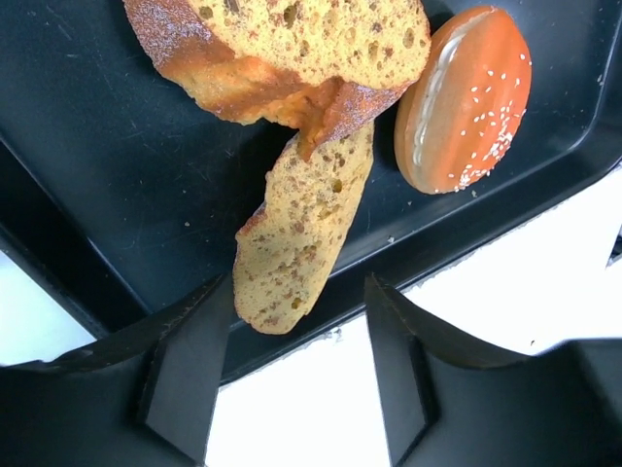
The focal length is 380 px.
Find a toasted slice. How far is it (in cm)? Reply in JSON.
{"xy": [316, 67], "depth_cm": 11.8}
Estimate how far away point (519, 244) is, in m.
0.29
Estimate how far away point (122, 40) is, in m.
0.13
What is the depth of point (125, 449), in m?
0.07
